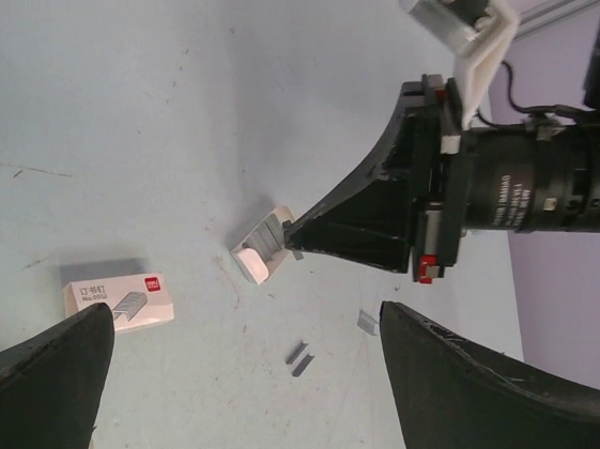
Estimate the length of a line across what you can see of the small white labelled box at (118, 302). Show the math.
Real size ~ 3.1 cm
Endpoints: (115, 277), (122, 332)
Size in the image = sqrt((122 - 115)**2 + (332 - 277)**2) = 55 px
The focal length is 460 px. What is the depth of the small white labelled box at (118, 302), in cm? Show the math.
Distance from the camera = focal length * real size / size in the image = 460 * 3.1 / 55 = 25.9 cm
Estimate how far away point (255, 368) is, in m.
0.33
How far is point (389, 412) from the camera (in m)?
0.44
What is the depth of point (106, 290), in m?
0.24
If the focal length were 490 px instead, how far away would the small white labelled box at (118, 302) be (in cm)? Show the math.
Distance from the camera = focal length * real size / size in the image = 490 * 3.1 / 55 = 27.6 cm
